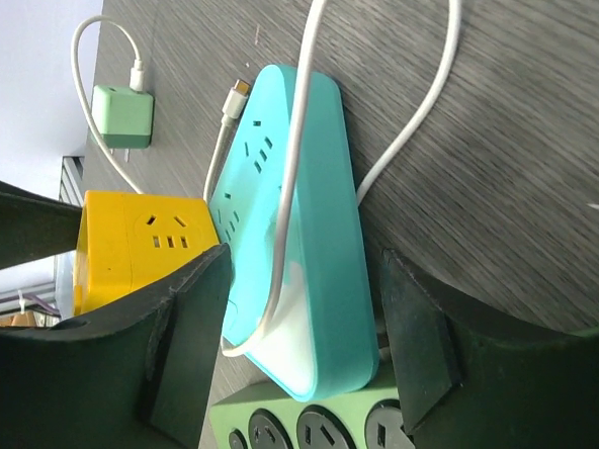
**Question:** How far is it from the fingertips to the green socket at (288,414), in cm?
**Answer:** around 9.0cm

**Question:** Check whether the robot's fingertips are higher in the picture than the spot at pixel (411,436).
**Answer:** yes

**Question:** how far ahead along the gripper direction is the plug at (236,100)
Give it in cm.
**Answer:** around 11.1cm

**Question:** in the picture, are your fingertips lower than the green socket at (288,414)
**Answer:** no

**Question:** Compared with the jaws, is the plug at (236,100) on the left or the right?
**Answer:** left

